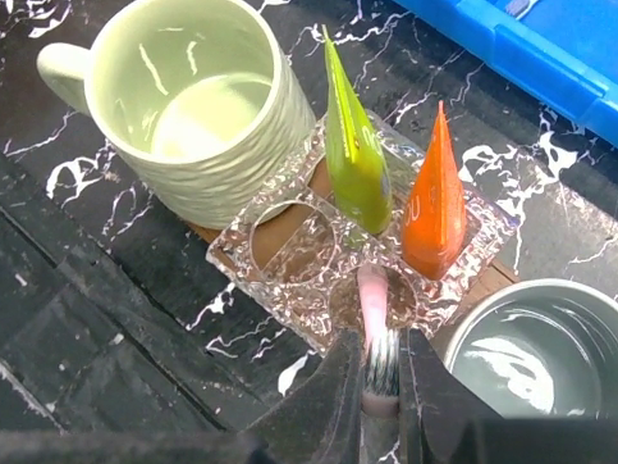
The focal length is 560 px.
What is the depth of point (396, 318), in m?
0.233
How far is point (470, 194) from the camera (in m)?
0.244
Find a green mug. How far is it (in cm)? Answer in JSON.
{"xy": [184, 87], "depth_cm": 32.8}
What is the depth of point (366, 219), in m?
0.235
